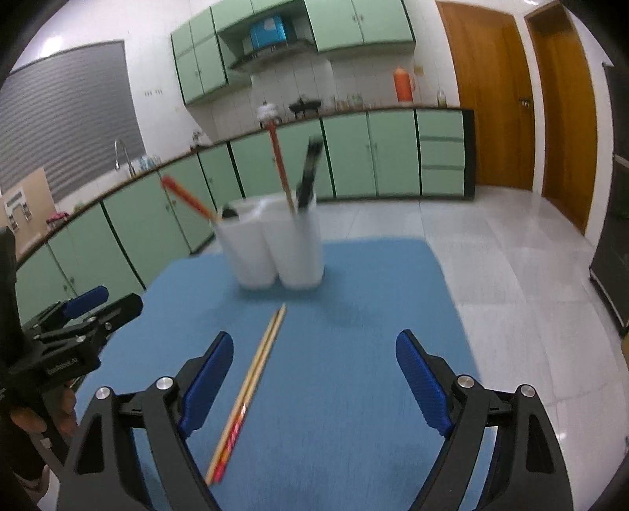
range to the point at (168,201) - 1.46m
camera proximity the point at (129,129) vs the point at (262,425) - the point at (262,425)
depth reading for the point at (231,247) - 0.34m
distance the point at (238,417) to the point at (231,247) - 0.23m
